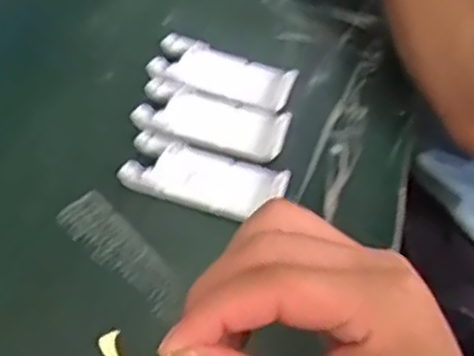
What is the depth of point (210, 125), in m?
0.481
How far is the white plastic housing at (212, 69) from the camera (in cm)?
52.5
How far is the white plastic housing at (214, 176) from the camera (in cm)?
45.3
